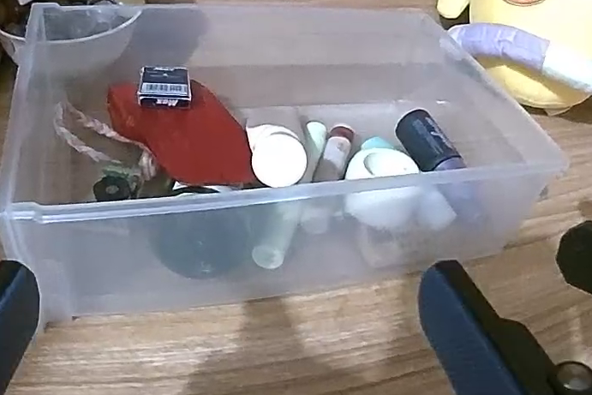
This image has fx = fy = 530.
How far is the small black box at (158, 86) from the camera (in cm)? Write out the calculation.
Actual size: about 2.9 cm
Opposite edges: (138, 85), (191, 88)
Apparent size = sqrt((191 - 138)^2 + (88 - 85)^2) = 53 px
Depth = focal length * actual size / apparent size = 530 * 2.9 / 53 = 29.0 cm
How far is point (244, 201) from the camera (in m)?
0.183
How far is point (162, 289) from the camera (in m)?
0.210
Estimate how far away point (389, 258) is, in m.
0.237
